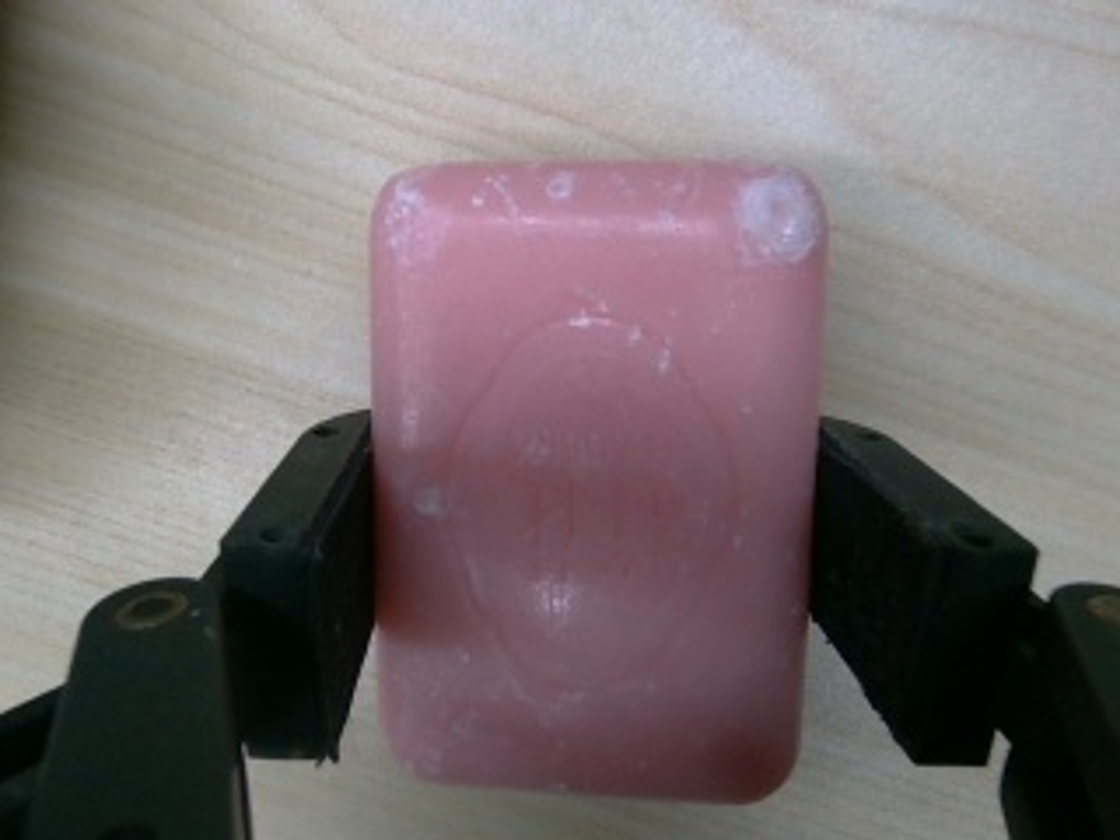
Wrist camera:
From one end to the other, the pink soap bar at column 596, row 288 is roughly 2.7 in.
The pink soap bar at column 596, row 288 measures 1.8 in across.
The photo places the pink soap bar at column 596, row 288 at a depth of 3.0 in.
